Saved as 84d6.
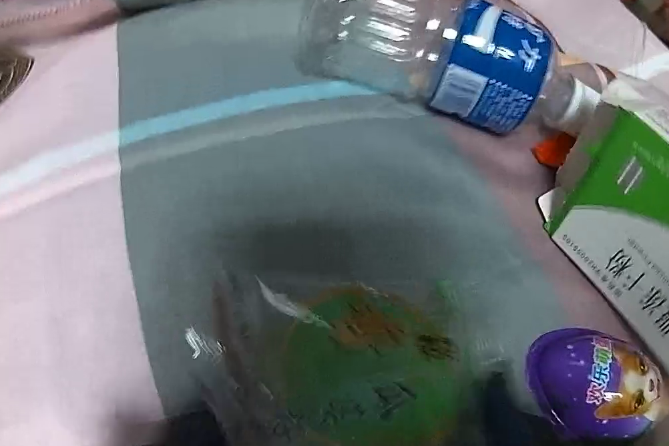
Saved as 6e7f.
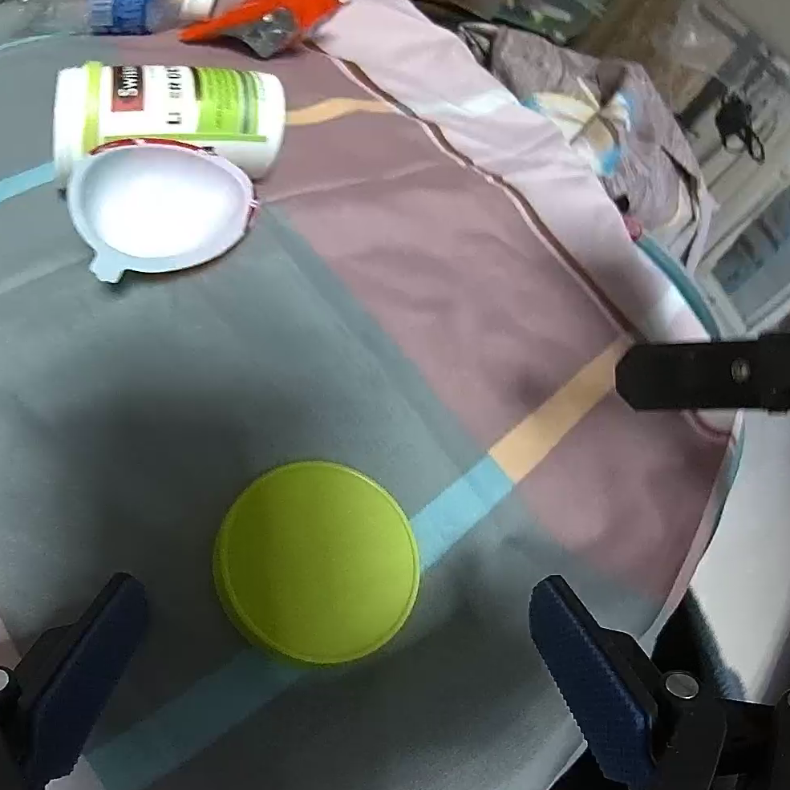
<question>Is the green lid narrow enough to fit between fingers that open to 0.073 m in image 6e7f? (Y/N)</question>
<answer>Y</answer>
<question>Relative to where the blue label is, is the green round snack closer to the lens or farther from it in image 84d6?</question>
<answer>closer</answer>
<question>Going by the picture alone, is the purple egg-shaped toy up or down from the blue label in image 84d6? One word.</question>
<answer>down</answer>
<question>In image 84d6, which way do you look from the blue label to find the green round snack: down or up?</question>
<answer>down</answer>
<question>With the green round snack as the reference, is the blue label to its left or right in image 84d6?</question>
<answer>right</answer>
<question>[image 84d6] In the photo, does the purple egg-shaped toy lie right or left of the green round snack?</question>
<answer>right</answer>
